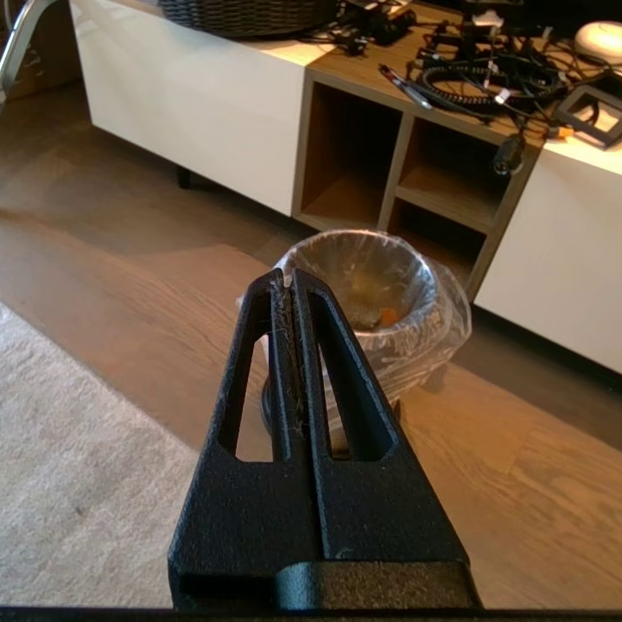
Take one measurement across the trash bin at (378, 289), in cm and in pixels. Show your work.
Actual size: about 24.0 cm
Edges: (329, 231), (442, 364)
Apparent size = sqrt((442 - 329)^2 + (364 - 231)^2) = 175 px
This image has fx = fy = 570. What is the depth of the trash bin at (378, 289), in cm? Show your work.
Distance = focal length * actual size / apparent size = 570 * 24.0 / 175 = 78.2 cm
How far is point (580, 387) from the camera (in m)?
0.995
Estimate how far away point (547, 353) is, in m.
1.047
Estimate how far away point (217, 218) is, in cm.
133.8
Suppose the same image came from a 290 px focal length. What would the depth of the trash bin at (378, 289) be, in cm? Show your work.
Distance = focal length * actual size / apparent size = 290 * 24.0 / 175 = 39.8 cm
